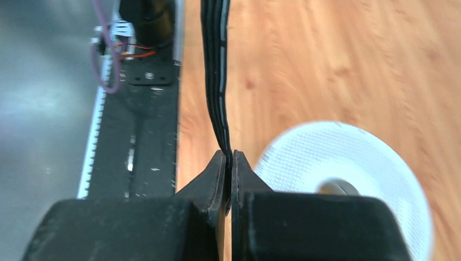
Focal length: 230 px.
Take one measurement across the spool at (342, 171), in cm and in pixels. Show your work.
True size ≈ 18.9 cm
Edges: (276, 138), (430, 216)
Size in pixels = √((430 − 276)² + (216 − 138)²) = 173 px
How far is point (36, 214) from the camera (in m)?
0.303
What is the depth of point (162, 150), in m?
0.342
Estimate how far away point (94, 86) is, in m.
0.380
